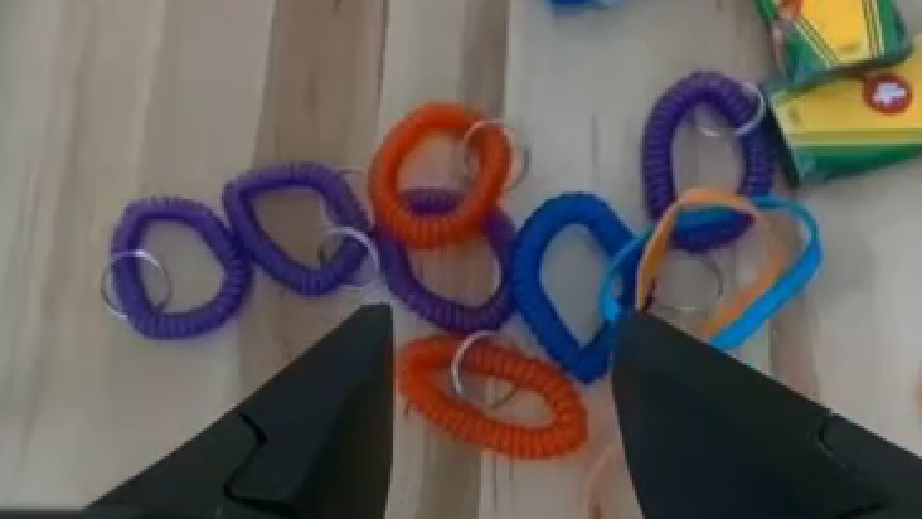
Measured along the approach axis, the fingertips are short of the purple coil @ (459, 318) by 0.14 m.
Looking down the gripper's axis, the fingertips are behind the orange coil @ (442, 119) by 0.18 m.
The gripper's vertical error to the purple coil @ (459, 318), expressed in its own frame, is 0.07 m down.
